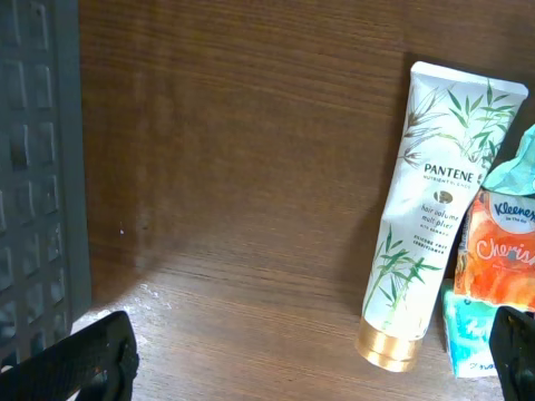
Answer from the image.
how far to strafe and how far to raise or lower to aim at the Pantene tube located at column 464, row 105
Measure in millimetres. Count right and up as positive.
(97, 25)
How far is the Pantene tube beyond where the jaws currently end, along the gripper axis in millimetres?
168
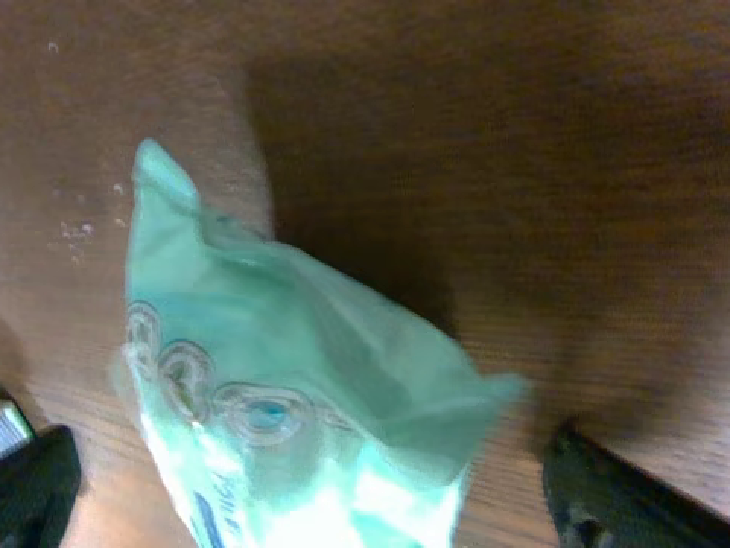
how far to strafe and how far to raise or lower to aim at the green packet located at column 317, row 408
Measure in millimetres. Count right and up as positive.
(1, 16)
